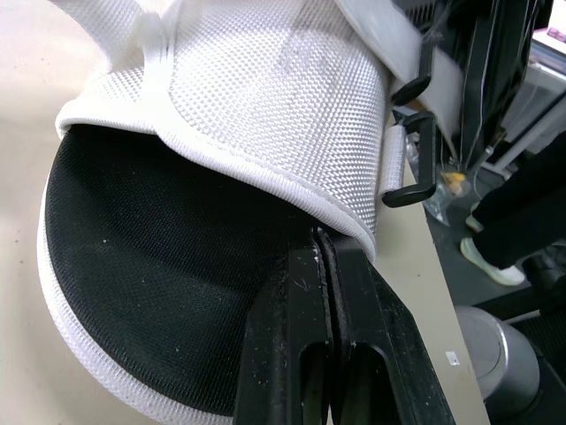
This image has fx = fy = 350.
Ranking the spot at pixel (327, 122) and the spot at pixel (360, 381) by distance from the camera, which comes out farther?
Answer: My answer is the spot at pixel (327, 122).
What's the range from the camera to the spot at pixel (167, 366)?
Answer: The depth is 0.081 meters.
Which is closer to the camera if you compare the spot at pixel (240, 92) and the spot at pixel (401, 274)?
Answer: That's the spot at pixel (240, 92).
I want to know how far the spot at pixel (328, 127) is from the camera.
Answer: I'd estimate 0.094 meters.
